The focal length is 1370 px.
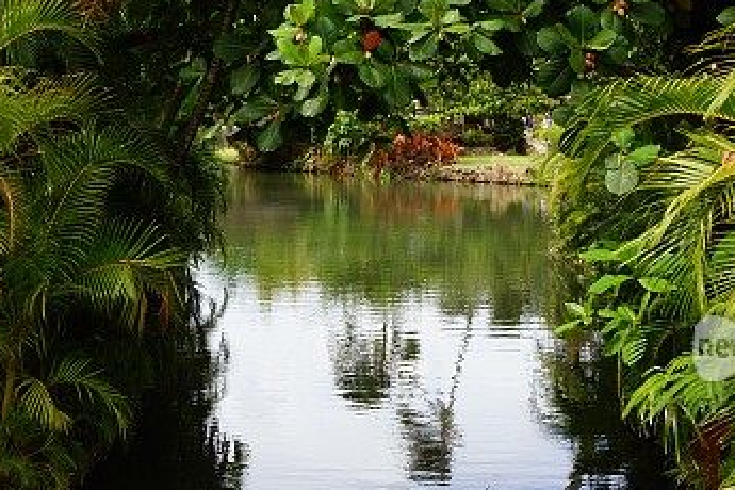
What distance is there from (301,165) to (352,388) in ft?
91.2

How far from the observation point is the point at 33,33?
28.1 ft

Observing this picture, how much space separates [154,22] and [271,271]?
11.4 metres

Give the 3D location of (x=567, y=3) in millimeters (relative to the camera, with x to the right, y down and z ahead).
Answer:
(866, -1044, 6096)

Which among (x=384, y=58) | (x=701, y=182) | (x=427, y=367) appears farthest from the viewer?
(x=427, y=367)

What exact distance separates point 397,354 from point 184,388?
7.81 feet

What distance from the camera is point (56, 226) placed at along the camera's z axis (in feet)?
26.0

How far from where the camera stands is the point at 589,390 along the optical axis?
12.5 metres

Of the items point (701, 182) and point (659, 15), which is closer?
point (701, 182)

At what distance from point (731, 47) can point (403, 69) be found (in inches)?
64.2

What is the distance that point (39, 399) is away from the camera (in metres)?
7.93

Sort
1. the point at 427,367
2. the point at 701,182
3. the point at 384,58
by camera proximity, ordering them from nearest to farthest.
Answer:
the point at 701,182
the point at 384,58
the point at 427,367

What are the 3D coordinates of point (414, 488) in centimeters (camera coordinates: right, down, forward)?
(32, 166, 927)

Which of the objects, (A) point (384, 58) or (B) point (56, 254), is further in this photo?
(B) point (56, 254)

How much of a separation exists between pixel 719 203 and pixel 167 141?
17.2 ft

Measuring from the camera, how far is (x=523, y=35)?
6.17 meters

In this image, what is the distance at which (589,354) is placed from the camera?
14.2 m

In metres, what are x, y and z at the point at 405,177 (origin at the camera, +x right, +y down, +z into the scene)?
(0.99, -1.73, 36.02)

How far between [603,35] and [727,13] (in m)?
0.64

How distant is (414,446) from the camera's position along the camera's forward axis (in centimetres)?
1043

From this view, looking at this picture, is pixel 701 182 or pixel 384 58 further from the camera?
pixel 384 58

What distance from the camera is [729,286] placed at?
513 centimetres

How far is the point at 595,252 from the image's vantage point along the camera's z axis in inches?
257
